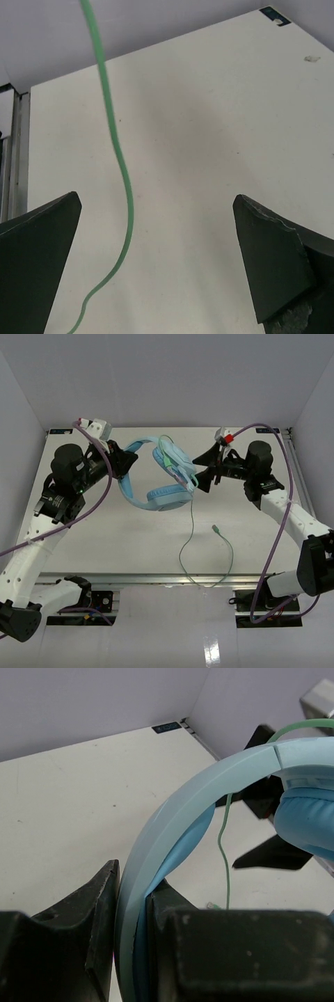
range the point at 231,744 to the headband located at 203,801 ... 83.9 cm
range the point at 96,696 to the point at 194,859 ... 44.6 cm
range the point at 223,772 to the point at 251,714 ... 79.0 cm
